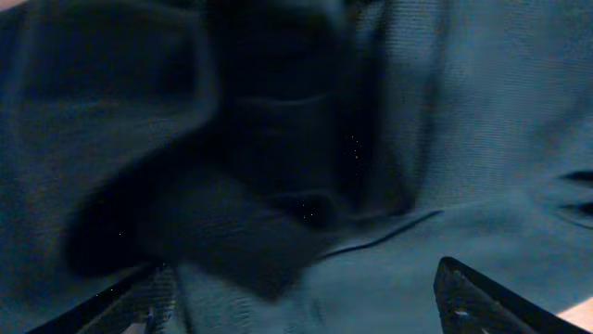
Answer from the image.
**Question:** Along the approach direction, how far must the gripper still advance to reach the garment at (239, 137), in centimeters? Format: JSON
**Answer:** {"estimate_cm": 2.8}

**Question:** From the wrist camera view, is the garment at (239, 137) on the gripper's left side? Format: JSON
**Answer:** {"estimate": true}

